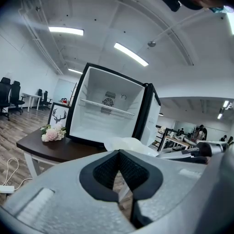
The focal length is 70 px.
Estimate the distance from the camera to the surface at (171, 87).
207.2 cm

Which is further into the scene, the surface at (155, 171) or the surface at (72, 120)?
The surface at (72, 120)

Depth to the surface at (65, 65), please.
357.2 cm

distance from camera to the surface at (63, 68)?
347.8 cm

What's the camera's distance to the surface at (74, 132)?
38.1 cm

What distance separates the surface at (99, 151) from the camera?
37.3 cm

If I drew a straight line from the surface at (74, 132) to the surface at (72, 120), how long would it be?
8.1 cm

